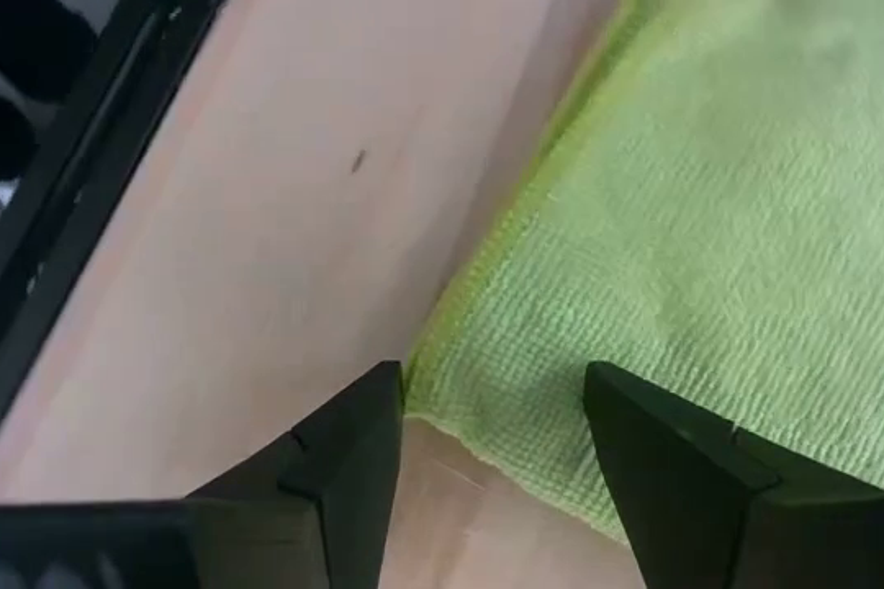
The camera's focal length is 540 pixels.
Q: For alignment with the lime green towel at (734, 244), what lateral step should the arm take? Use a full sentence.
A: The horizontal offset in the image from the tool tip to the lime green towel is 51 millimetres to the right.
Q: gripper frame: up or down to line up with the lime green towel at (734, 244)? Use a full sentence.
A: In gripper coordinates, pointing straight at the lime green towel at (734, 244) requires the gripper to move up.
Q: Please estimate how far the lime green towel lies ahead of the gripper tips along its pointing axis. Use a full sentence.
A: The forward distance from the fingertips along the approach axis to the lime green towel is 19 millimetres.
